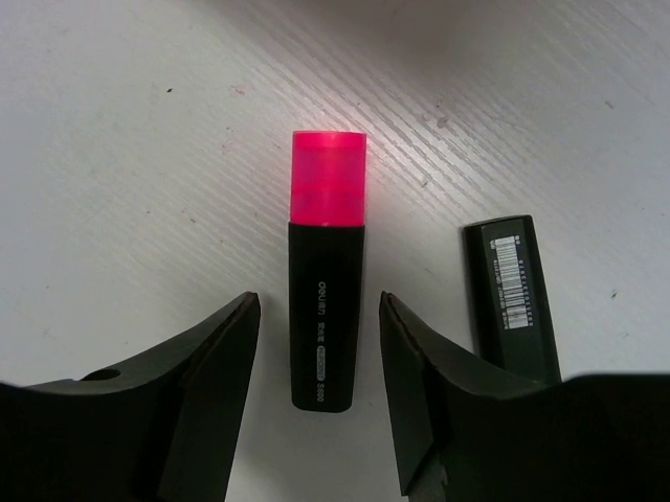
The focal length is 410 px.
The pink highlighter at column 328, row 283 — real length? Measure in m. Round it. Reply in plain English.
The actual length of the pink highlighter at column 328, row 283 is close to 0.10 meters.

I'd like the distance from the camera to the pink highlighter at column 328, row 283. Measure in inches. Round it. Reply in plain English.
The depth of the pink highlighter at column 328, row 283 is 6 inches.

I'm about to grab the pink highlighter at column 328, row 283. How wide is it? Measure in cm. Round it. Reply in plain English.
The real width of the pink highlighter at column 328, row 283 is roughly 3 centimeters.

